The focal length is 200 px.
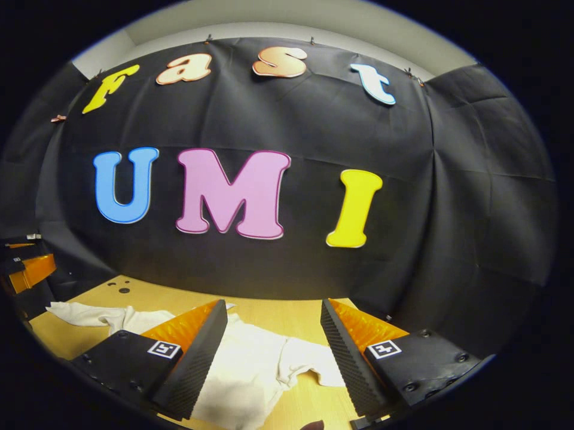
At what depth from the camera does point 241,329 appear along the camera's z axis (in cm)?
48.7

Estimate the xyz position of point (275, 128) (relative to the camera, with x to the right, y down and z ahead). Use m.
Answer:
(-0.033, -0.333, 0.584)

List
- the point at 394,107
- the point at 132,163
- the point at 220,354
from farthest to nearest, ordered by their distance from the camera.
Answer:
the point at 394,107 > the point at 132,163 > the point at 220,354

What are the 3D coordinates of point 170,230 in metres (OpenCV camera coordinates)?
(-0.423, 0.064, 0.604)

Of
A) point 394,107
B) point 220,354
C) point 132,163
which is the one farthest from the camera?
point 394,107

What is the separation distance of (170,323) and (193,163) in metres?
0.599

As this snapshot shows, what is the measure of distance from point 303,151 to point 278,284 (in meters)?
0.573

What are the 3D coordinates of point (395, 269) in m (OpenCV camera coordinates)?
(0.498, 0.276, 0.739)

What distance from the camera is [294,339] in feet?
1.505

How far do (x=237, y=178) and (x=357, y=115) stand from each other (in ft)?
1.714

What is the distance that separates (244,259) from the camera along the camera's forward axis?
2.212 ft

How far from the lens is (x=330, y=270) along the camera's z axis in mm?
728

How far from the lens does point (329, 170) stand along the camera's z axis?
63.7cm

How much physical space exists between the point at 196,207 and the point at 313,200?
40.2 cm

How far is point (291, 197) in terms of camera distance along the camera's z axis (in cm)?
64.1

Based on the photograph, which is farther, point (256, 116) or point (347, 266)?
point (347, 266)

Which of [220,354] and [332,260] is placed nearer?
[220,354]

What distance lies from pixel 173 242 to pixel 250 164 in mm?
429

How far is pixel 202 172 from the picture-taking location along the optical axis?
57.2cm

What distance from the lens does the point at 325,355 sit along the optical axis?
15.28 inches

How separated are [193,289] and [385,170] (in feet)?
3.167

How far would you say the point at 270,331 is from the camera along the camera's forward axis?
1.690 feet

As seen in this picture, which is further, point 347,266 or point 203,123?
point 347,266
